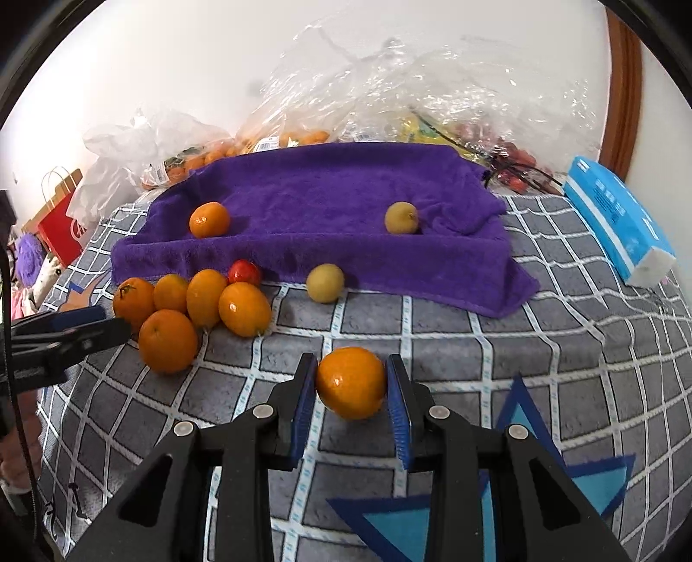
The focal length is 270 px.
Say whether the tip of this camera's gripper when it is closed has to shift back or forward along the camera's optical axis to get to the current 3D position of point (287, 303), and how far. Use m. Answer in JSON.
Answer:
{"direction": "forward", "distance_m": 0.045}

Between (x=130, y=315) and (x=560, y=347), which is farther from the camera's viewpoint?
(x=130, y=315)

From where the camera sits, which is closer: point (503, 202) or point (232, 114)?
point (503, 202)

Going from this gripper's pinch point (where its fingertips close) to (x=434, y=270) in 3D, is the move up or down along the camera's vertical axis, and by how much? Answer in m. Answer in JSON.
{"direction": "up", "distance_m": 0.051}

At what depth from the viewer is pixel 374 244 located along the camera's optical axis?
0.526ft

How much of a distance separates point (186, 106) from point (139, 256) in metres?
0.434

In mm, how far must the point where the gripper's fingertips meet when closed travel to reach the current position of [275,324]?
63

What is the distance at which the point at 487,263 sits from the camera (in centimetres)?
14.7

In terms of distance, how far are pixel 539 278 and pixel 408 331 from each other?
0.390 ft

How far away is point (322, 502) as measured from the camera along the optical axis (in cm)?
9.0

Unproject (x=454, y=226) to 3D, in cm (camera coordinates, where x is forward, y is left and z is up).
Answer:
(20.8, -8.7, 5.7)

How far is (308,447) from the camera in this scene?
4.38 inches

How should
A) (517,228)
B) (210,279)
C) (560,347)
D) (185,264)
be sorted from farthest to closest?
1. (517,228)
2. (185,264)
3. (210,279)
4. (560,347)

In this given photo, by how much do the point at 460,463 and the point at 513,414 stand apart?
0.080m

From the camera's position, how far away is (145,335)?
12.7 cm

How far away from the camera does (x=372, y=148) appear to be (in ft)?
0.962

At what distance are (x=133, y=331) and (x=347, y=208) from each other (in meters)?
0.218

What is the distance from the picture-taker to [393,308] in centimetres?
16.5

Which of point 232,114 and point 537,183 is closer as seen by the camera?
point 537,183

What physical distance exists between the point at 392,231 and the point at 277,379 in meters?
0.136

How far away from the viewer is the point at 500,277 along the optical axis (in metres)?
0.145

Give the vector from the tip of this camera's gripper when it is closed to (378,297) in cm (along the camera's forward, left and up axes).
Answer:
(4.3, -1.7, 3.4)

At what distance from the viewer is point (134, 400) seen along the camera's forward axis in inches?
4.74

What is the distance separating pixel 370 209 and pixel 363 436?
194 millimetres

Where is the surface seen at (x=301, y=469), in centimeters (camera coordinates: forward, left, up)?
(10.3, 2.3, -8.1)

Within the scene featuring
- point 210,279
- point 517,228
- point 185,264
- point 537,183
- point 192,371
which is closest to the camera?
point 192,371

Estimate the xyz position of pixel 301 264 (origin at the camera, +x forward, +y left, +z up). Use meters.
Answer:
(0.176, 0.033, 0.020)
